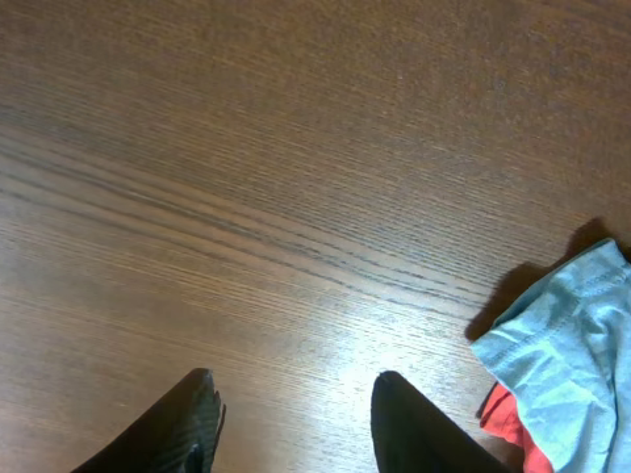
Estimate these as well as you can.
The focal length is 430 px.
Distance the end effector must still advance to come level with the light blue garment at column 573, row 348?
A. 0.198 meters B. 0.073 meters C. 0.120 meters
C. 0.120 meters
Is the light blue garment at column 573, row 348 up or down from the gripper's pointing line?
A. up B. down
B. down
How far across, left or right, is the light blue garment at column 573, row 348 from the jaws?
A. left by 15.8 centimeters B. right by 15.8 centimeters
B. right by 15.8 centimeters
